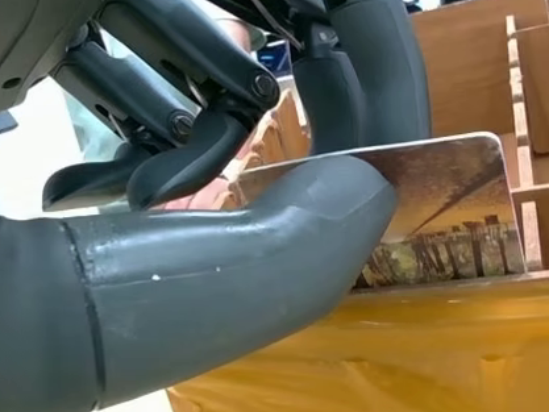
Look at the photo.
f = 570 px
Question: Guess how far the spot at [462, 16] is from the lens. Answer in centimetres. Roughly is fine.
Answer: 24

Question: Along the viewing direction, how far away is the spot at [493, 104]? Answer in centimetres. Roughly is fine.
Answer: 24

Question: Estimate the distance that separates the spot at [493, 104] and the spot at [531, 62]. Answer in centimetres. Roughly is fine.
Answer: 4

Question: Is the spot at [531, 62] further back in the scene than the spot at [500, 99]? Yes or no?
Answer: No

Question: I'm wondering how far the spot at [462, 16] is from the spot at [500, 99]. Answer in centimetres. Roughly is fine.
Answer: 4

